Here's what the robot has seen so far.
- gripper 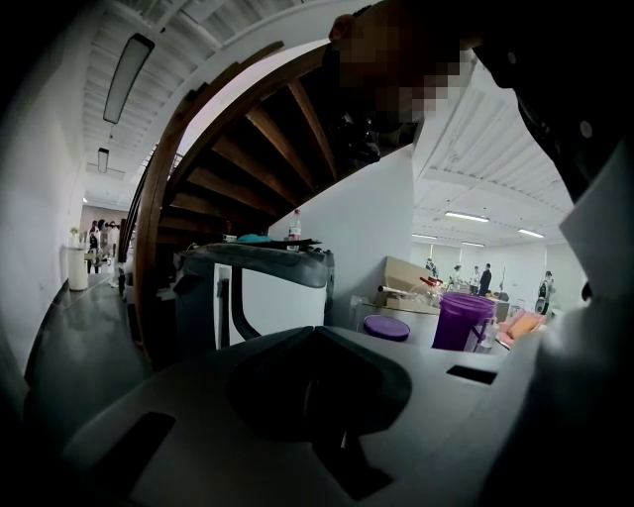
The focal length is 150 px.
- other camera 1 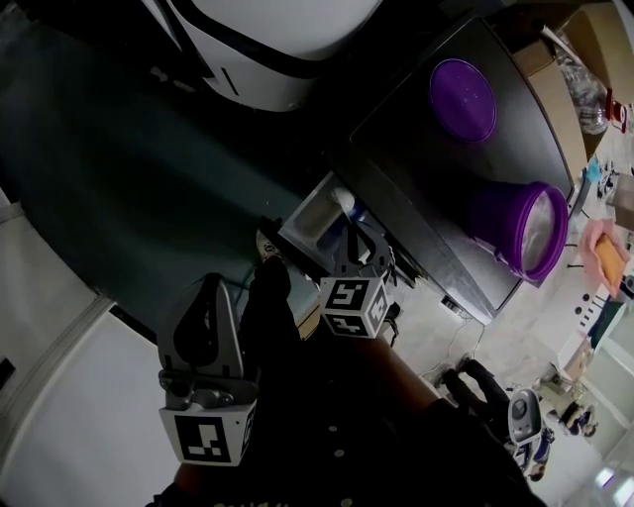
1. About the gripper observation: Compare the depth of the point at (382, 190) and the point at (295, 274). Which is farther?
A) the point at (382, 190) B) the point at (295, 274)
A)
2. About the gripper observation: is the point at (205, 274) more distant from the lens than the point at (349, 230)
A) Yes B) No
B)
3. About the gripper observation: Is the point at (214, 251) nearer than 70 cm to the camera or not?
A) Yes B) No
A)
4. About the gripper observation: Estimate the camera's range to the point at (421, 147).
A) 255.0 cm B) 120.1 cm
B)
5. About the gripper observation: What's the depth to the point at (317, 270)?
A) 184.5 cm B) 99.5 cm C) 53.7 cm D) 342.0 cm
C)
